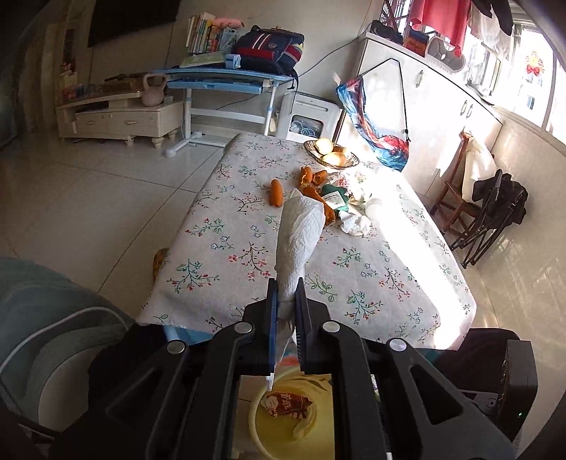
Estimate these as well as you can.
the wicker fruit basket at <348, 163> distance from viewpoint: 51.6 centimeters
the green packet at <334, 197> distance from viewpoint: 36.2 centimeters
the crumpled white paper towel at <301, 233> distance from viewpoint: 12.0 centimeters
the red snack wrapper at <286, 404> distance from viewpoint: 41.7 centimeters
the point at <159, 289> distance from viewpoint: 20.4 centimeters
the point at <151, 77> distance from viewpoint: 101.3 centimeters
